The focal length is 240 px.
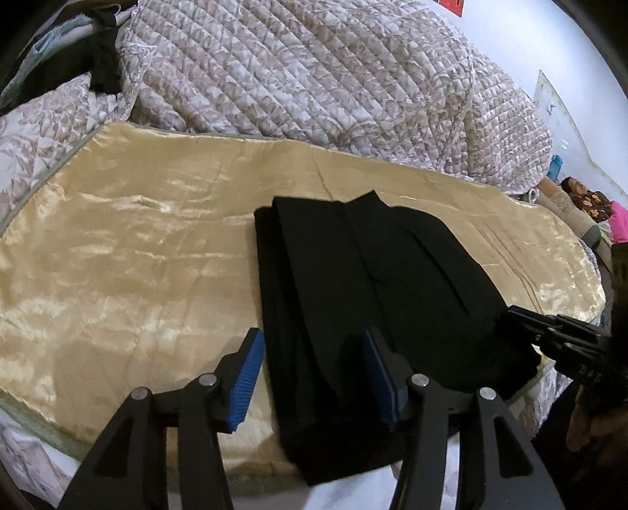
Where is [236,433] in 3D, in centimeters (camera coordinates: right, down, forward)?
(-3.5, 7.8, 9.1)

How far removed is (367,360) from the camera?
10.3 centimetres

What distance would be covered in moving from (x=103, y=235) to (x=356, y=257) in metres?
0.219

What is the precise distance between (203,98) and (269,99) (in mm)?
132

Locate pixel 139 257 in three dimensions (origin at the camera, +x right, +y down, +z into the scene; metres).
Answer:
(-0.136, -0.009, 0.157)

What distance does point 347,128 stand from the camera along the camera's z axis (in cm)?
43.3

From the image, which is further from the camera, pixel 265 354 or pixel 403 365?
pixel 265 354

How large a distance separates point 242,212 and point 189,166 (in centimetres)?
13.2

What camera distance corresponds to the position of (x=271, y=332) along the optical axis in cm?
12.8

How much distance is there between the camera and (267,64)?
34.3cm

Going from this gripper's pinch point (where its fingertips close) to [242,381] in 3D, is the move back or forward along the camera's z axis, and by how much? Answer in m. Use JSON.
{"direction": "back", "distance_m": 0.052}

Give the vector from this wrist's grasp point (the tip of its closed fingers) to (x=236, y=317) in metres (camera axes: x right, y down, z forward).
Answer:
(-0.044, -0.005, 0.010)

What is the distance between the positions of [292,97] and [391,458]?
0.532 m

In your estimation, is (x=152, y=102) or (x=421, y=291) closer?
(x=421, y=291)

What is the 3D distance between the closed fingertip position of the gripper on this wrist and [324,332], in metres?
0.011

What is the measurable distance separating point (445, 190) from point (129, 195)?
1.711 ft

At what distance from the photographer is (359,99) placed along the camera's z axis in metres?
0.405

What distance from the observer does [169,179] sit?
0.796 feet

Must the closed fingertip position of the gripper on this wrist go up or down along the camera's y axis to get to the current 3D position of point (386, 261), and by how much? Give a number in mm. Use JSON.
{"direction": "up", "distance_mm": 41}

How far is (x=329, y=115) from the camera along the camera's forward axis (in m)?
0.418

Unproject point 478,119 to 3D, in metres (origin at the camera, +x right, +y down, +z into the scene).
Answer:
(0.446, -0.397, 0.428)

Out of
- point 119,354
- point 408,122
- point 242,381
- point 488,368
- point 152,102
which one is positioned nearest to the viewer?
point 242,381

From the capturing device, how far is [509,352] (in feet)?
0.426

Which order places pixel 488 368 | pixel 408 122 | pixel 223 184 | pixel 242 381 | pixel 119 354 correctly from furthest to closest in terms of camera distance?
pixel 408 122 → pixel 223 184 → pixel 488 368 → pixel 119 354 → pixel 242 381

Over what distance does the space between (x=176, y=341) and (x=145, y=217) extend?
0.480 feet

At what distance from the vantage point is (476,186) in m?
0.485

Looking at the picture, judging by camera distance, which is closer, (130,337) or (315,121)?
(130,337)
